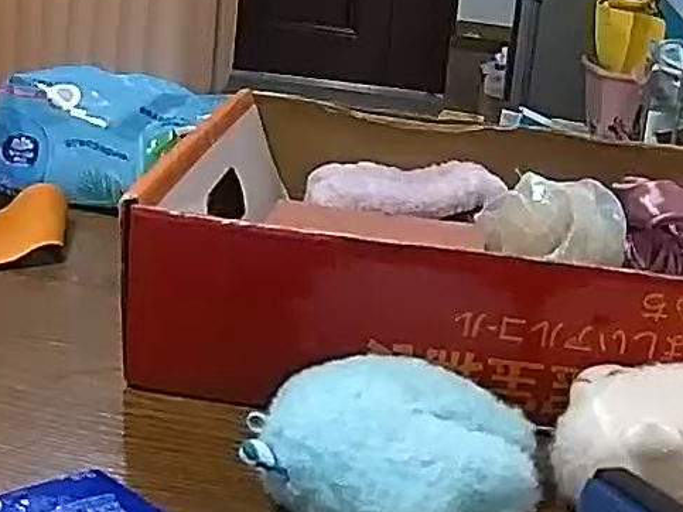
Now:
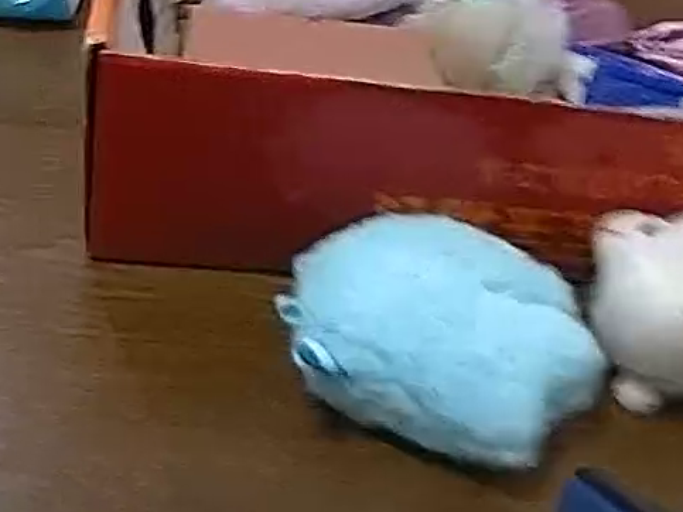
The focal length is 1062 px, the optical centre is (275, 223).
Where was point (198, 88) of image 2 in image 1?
[222, 241]
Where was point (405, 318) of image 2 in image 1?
[339, 427]
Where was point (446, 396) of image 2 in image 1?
[362, 492]
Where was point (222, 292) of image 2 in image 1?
[231, 420]
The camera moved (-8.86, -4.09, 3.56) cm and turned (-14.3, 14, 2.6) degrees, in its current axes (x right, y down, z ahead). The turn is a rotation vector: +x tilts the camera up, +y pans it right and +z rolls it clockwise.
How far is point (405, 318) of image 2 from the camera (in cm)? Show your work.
Match in image 1: (339, 427)
Lens distortion: small
With the camera's turn undone = (339, 427) rotated by (14.3, -14, -2.6) degrees = (80, 162)
Parallax in x = 80 - 405 = -325 px
Pixels from centre = 80 - 275 = -195 px
Depth = (focal length × move right - pixels from centre × move ahead) / parallax = (1062 × (-8.86) - (-195) × 3.56) / (-325) = (-9409.32 - (-694.2)) / (-325) = -8715.12 / (-325) = 26.8 cm
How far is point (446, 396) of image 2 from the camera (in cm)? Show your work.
Match in image 1: (362, 492)
Lens distortion: small
With the camera's turn undone = (362, 492) rotated by (14.3, -14, -2.6) degrees = (107, 223)
Parallax in x = 107 - 446 = -339 px
Pixels from centre = 107 - 275 = -168 px
Depth = (focal length × move right - pixels from centre × move ahead) / parallax = (1062 × (-8.86) - (-168) × 3.56) / (-339) = (-9409.32 - (-598.08)) / (-339) = -8811.24 / (-339) = 26.0 cm
